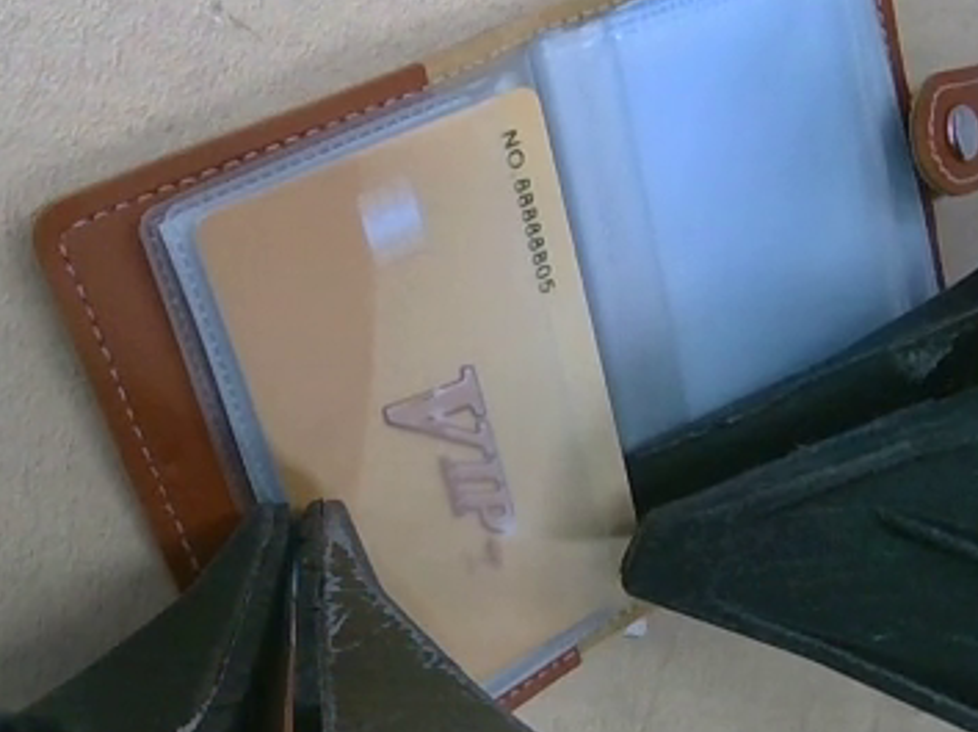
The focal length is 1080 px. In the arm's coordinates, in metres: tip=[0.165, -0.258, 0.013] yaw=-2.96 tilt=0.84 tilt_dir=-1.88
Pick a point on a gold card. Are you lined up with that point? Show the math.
Gold card: at (399, 288)
Where the gripper would land, going straight down: (269, 512)
Offset right in the image ≈ 0.015 m
Offset up in the image ≈ 0.032 m
Image right, in the arm's axes = (cos(yaw), sin(yaw)) = (cos(-2.96), sin(-2.96)) = (-0.984, -0.181)
Image up, in the arm's axes = (-sin(yaw), cos(yaw)) = (0.181, -0.984)
Move = offset right × image right + offset up × image up = 0.015 × (-0.984, -0.181) + 0.032 × (0.181, -0.984) = (-0.009, -0.034) m
New position = tip + move = (0.165, -0.258) + (-0.009, -0.034) = (0.156, -0.292) m
Distance to move = √((-0.009)² + (-0.034)²) = 0.035 m
Lined up (within 0.02 m)? 0.035 ≥ 0.02, so no
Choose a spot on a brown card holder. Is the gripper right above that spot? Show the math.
Brown card holder: at (92, 252)
Where the gripper would land, going straight down: (269, 512)
Offset right in the image ≈ -0.026 m
Offset up in the image ≈ 0.037 m
Image right, in the arm's axes = (cos(yaw), sin(yaw)) = (cos(-2.96), sin(-2.96)) = (-0.984, -0.181)
Image up, in the arm's axes = (-sin(yaw), cos(yaw)) = (0.181, -0.984)
Move = offset right × image right + offset up × image up = -0.026 × (-0.984, -0.181) + 0.037 × (0.181, -0.984) = (0.032, -0.032) m
New position = tip + move = (0.165, -0.258) + (0.032, -0.032) = (0.197, -0.290) m
Distance to move = √(0.032² + (-0.032)²) = 0.045 m
Lined up (within 0.02 m)? 0.045 ≥ 0.02, so no
